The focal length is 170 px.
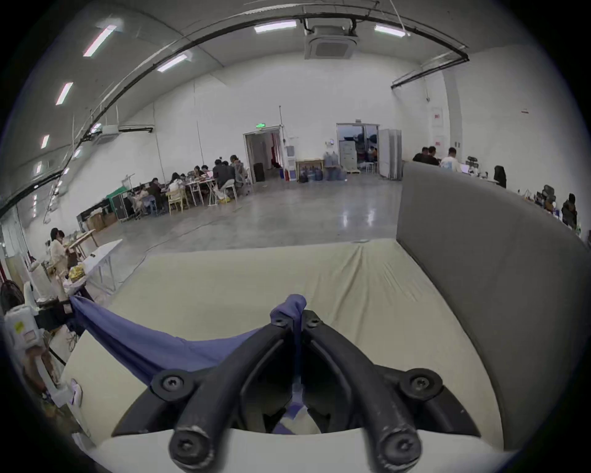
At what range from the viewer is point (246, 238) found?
260.5cm

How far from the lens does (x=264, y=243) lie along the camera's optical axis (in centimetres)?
240.7

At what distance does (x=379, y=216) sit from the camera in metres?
2.86

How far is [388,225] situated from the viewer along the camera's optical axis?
2530 millimetres

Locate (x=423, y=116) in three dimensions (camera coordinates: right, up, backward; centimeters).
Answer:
(531.3, 499.5, -479.0)

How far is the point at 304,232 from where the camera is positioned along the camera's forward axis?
260.0 centimetres

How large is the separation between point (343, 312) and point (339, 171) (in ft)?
18.77

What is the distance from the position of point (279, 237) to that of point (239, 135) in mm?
5450

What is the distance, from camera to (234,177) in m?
4.50

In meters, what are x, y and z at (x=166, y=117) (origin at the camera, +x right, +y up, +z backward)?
(-5.761, 5.330, -5.145)

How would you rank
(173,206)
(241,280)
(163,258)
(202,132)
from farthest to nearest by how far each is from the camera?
(202,132) > (173,206) > (163,258) > (241,280)

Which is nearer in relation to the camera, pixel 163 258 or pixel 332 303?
pixel 332 303

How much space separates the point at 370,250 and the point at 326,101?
6.55 metres

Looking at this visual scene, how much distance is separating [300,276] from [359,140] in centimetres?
706.7

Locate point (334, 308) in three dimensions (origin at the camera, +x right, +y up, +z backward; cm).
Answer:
(15.1, -28.1, -64.0)

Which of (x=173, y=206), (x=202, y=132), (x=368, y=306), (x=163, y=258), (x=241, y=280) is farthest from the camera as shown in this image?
(x=202, y=132)

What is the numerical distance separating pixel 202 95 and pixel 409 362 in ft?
28.36

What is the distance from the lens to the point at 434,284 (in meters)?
0.63

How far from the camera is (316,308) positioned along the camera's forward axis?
0.65 m

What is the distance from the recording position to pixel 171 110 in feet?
16.49

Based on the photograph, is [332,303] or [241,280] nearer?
[332,303]

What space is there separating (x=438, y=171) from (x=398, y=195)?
4.03 metres

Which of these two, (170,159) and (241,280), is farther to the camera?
(170,159)
